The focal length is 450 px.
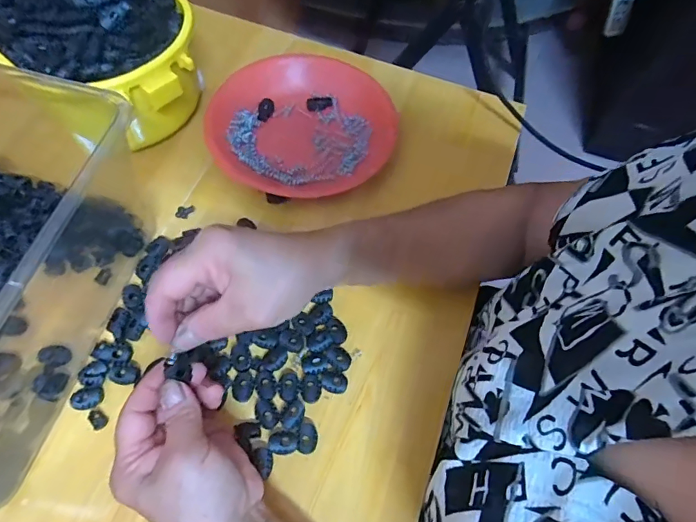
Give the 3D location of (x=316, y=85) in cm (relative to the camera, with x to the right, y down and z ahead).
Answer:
(-3.6, -20.0, 51.2)

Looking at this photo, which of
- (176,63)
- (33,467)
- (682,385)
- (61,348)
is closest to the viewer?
(682,385)

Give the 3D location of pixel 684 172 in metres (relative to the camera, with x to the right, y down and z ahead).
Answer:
(0.175, -0.046, 0.235)

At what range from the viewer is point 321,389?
368mm

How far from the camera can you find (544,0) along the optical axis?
4.623ft

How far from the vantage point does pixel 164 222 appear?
438mm

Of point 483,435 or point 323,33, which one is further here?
point 323,33

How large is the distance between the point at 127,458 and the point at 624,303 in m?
0.288

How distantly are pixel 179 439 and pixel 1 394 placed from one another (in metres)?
0.188

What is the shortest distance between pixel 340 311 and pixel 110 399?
19.7cm

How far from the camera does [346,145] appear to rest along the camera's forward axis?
0.483 meters

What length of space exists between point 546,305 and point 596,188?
85 mm

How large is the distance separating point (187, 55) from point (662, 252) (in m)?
0.394

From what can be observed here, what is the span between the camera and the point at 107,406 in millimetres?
354

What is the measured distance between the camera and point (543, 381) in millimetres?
236

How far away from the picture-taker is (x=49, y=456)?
337 millimetres

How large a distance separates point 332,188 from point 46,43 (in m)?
0.271

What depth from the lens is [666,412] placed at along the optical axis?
178 millimetres

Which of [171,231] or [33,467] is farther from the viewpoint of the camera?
[171,231]

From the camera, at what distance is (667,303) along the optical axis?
19.2cm

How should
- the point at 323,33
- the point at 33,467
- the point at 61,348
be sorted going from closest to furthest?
1. the point at 33,467
2. the point at 61,348
3. the point at 323,33

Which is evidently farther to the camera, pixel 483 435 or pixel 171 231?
pixel 171 231

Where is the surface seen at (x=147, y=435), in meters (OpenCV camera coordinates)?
(-0.124, 0.109, 0.279)
